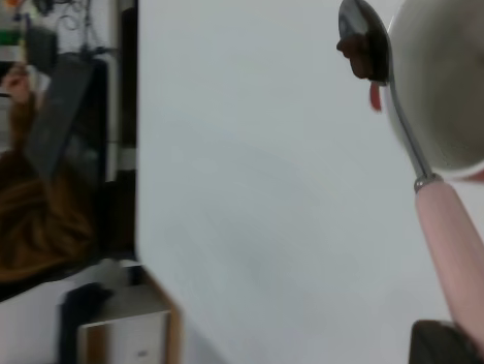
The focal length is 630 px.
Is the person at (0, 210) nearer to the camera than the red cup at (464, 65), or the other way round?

red cup

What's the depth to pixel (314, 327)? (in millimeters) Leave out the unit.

478

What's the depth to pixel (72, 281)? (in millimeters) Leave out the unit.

3021

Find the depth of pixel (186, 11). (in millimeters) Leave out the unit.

660

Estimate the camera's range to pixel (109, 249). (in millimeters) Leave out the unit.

1752

